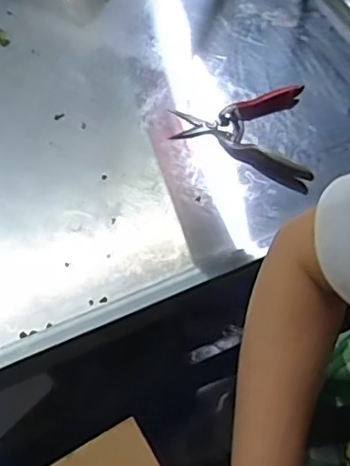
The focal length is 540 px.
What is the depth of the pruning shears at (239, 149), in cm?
64.1
